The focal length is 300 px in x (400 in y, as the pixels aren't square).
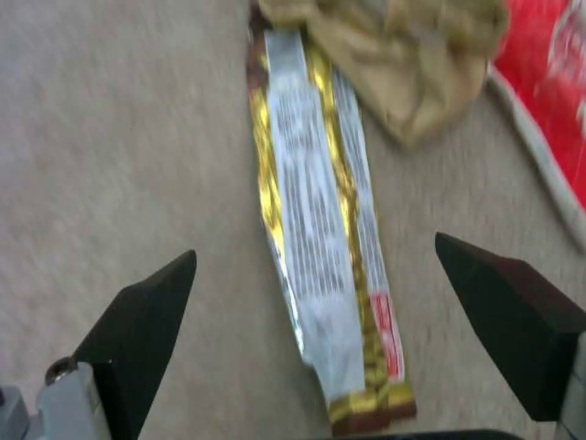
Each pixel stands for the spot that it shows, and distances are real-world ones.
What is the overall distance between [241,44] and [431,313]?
0.588ft

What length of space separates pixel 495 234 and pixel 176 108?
0.21 m

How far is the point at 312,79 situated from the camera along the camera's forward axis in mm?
190

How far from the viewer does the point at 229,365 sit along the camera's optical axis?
157 mm

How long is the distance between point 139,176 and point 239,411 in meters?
0.12

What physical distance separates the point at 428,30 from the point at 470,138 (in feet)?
0.22

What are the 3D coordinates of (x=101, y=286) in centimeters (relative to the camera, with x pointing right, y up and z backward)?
(-10.5, -2.9, -16.3)

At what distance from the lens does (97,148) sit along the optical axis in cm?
18.3

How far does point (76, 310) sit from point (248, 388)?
0.10 metres

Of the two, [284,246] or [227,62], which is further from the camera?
[227,62]

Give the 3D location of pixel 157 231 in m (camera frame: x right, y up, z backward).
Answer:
(-0.078, -0.006, -0.173)

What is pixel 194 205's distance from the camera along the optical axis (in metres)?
0.18

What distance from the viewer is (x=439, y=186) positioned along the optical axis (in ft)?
0.62

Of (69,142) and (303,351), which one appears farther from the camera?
(69,142)

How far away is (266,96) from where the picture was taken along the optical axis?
0.19 meters

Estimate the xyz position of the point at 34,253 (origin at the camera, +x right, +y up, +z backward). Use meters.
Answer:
(-0.144, -0.016, -0.165)

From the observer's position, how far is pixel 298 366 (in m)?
0.16

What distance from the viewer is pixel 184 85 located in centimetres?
19.8

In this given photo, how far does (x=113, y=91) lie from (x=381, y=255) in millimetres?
186

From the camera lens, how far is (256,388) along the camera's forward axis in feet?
0.51

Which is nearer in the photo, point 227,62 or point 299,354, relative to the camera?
point 299,354
